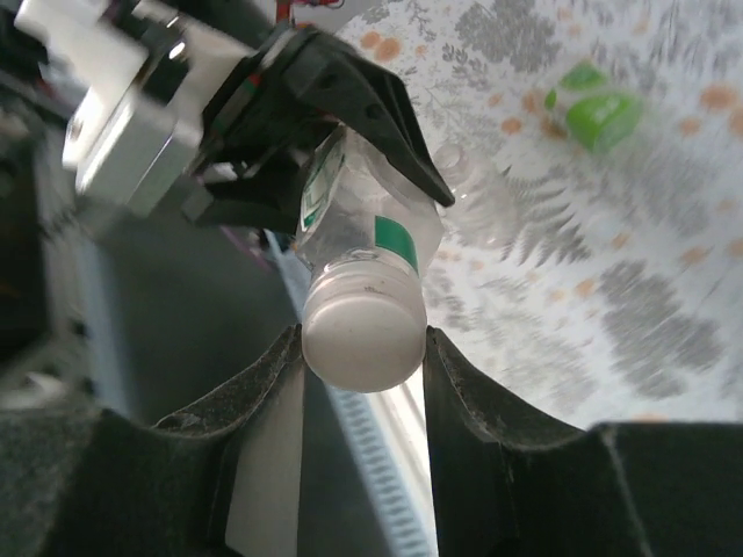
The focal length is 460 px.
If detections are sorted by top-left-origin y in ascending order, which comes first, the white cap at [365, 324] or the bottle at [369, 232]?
the bottle

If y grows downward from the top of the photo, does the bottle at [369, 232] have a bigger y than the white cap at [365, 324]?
no

